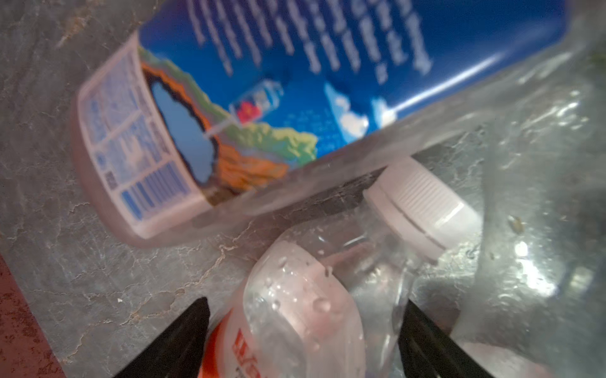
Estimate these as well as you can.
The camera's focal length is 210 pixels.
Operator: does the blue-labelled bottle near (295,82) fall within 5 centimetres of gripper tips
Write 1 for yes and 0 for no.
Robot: 0
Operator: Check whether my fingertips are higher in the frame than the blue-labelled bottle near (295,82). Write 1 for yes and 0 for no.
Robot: 0
